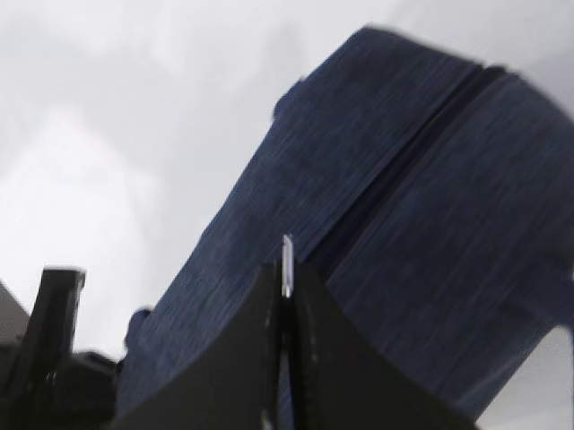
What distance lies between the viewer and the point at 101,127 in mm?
502

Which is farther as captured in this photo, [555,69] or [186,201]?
[186,201]

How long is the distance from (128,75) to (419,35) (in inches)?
12.36

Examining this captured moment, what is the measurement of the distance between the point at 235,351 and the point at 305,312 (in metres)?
0.019

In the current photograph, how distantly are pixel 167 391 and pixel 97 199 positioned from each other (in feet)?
1.544

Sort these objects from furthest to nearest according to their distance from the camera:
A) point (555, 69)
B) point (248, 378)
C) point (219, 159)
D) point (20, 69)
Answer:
point (20, 69) > point (219, 159) > point (555, 69) > point (248, 378)

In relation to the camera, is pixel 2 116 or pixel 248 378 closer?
pixel 248 378

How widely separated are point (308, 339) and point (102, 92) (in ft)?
1.644

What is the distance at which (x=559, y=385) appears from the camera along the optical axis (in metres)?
0.285

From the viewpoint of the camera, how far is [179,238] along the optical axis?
435 millimetres

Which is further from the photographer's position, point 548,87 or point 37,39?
point 37,39

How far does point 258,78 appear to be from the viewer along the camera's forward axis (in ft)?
1.343

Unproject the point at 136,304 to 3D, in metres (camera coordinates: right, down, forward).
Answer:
(-0.155, 0.107, 0.450)

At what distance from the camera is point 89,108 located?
515mm

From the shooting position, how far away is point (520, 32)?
1.040ft

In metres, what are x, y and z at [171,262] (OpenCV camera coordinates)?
(-0.116, 0.064, 0.436)

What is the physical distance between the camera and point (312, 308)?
9.1 cm

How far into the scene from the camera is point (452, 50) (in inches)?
13.22

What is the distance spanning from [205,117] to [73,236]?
214 millimetres

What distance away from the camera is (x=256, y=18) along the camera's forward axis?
1.372 ft

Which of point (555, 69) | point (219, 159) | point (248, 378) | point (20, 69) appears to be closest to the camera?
point (248, 378)

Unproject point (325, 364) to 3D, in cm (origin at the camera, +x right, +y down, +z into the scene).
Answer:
(0.6, 2.7, 7.2)

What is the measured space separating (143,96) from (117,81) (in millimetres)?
47
